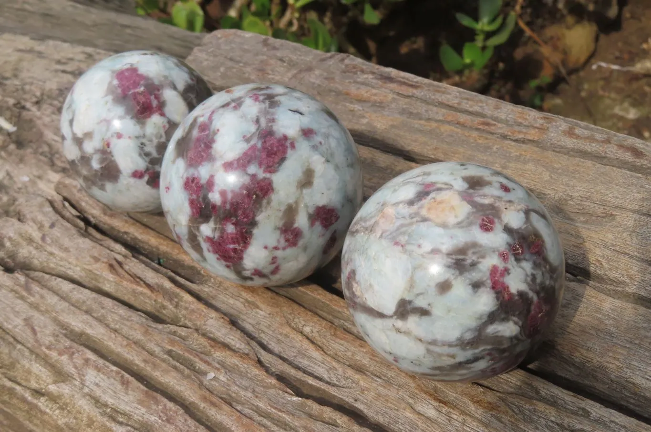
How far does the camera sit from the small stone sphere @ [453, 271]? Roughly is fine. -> 23 cm
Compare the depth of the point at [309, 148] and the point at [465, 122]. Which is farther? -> the point at [465, 122]
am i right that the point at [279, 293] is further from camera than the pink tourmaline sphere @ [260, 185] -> yes
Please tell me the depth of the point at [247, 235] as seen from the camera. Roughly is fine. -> 26 cm
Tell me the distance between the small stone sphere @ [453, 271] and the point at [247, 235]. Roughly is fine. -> 6 cm
